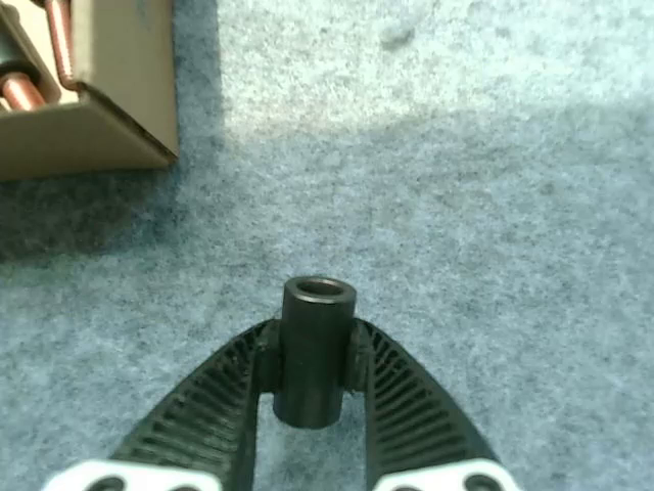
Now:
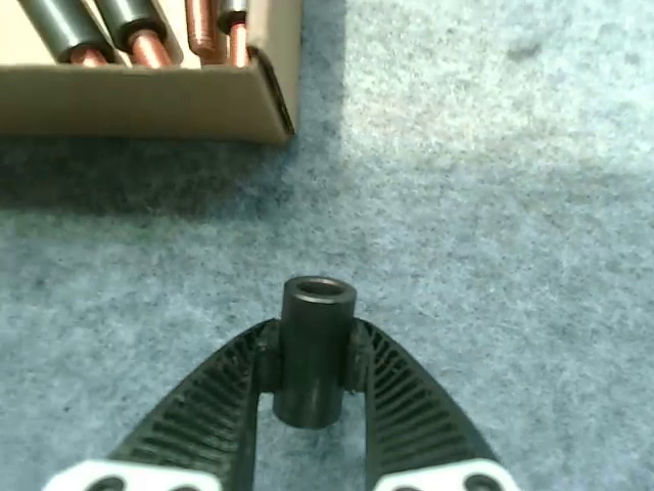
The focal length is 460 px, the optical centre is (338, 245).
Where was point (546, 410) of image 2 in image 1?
[460, 387]
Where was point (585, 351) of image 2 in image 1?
[490, 324]
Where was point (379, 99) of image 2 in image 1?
[262, 107]
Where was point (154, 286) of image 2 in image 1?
[62, 325]
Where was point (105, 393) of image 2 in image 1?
[26, 438]
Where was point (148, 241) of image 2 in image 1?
[51, 281]
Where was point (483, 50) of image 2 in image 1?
[358, 44]
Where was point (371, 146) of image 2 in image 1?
[260, 154]
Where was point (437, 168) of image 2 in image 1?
[327, 166]
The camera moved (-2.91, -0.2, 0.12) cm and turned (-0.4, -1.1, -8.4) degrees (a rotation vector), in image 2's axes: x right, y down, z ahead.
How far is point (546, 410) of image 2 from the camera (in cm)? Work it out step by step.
In image 1: (460, 387)
Lens distortion: small
Corrected for the turn = (460, 387) rotated by (0.4, 1.1, 8.4) degrees = (447, 401)
Shift in x = 447 - 546 = -99 px
Pixels from centre = 447 - 338 = 109 px
Depth = (focal length * move right - pixels from centre * move ahead) / shift = (460 * (-2.91) - 109 * 0.12) / (-99) = (-1338.6 - 13.08) / (-99) = -1351.68 / (-99) = 13.7 cm
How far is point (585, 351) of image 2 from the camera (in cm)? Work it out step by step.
In image 1: (490, 324)
Lens distortion: small
Corrected for the turn = (490, 324) rotated by (0.4, 1.1, 8.4) degrees = (487, 343)
Shift in x = 487 - 585 = -98 px
Pixels from centre = 487 - 338 = 149 px
Depth = (focal length * move right - pixels from centre * move ahead) / shift = (460 * (-2.91) - 149 * 0.12) / (-98) = (-1338.6 - 17.88) / (-98) = -1356.48 / (-98) = 13.8 cm
